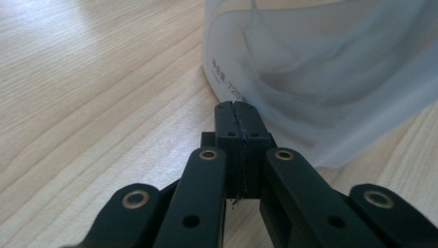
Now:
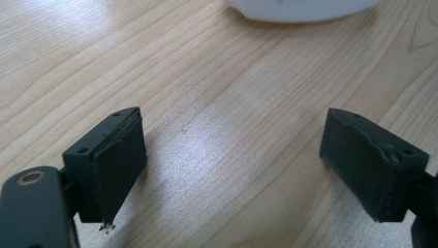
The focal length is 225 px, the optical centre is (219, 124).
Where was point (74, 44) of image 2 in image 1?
[68, 103]
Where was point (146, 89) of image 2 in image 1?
[149, 154]
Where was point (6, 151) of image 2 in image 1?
out of view
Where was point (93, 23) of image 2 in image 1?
[87, 77]
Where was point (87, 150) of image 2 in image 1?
on the gripper
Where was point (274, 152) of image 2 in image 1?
hidden
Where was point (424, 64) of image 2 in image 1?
[410, 120]
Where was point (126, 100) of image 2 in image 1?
[129, 168]
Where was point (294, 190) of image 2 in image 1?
out of view
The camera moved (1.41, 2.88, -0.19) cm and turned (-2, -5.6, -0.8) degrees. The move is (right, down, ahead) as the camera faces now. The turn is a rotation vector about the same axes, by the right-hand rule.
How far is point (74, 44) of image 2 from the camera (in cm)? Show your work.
In image 1: (68, 103)
Lens distortion: small
Corrected for the turn = (68, 103) rotated by (2, 5.6, 0.8) degrees = (98, 95)
Shift in y = 95 - 44 = 51 px
Pixels from centre = 95 - 124 = -29 px
Depth = (focal length * move down - pixels from centre * move ahead) / shift = (225 * 2.88 - (-29) * (-0.19)) / 51 = (648 - 5.51) / 51 = 642.49 / 51 = 12.6 cm
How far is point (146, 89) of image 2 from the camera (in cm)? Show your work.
In image 1: (149, 154)
Lens distortion: small
Corrected for the turn = (149, 154) rotated by (2, 5.6, 0.8) degrees = (172, 145)
Shift in y = 145 - 89 = 56 px
Pixels from centre = 145 - 124 = 21 px
Depth = (focal length * move down - pixels from centre * move ahead) / shift = (225 * 2.88 - 21 * (-0.19)) / 56 = (648 - (-3.99)) / 56 = 651.99 / 56 = 11.6 cm
